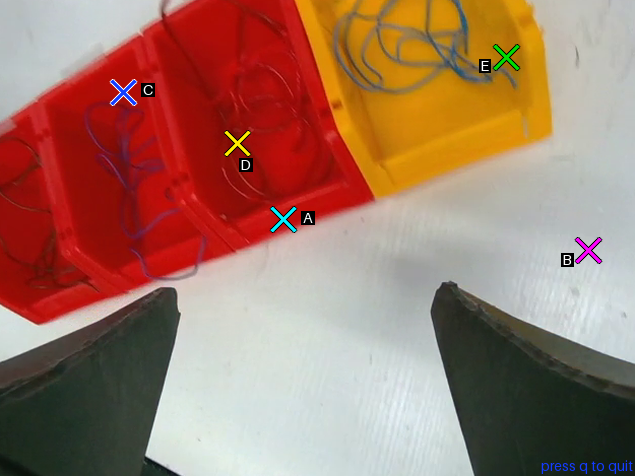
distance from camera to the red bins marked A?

33 centimeters

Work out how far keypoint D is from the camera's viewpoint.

39 centimeters

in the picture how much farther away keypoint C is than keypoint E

9 centimeters

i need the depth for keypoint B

30 centimeters

